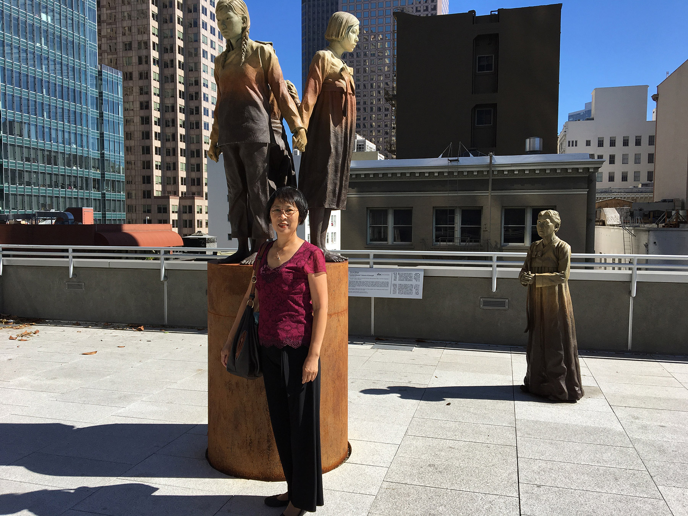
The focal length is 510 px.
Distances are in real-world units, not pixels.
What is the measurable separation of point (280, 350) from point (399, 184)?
16.6 m

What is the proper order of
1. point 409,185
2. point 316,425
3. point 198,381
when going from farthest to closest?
point 409,185
point 198,381
point 316,425

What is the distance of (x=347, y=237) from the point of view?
1988 centimetres

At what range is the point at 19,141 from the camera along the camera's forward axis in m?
76.4

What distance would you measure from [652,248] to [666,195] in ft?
69.1

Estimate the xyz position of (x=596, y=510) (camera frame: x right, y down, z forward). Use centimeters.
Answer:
(194, 194, 393)

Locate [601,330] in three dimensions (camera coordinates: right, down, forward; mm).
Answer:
(4899, 1381, 9711)

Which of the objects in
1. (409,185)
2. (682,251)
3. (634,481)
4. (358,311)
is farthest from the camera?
(682,251)

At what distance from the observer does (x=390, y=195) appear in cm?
1961

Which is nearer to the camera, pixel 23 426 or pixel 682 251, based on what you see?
pixel 23 426

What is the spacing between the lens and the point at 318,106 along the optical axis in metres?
5.20

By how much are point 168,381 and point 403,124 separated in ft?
75.4

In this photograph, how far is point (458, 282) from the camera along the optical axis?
34.1 feet

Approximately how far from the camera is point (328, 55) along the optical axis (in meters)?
5.10

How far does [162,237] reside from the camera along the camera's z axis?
25.2 meters

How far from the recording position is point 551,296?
21.9ft

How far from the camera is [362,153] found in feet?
87.6

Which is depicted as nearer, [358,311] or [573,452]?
[573,452]

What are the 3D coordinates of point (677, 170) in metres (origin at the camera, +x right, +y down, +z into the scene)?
(35.41, -9.26, 54.25)

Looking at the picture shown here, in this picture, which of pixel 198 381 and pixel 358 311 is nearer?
pixel 198 381

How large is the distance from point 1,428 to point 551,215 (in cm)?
705

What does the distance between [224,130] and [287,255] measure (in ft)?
5.84

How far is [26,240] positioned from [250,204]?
62.3 feet
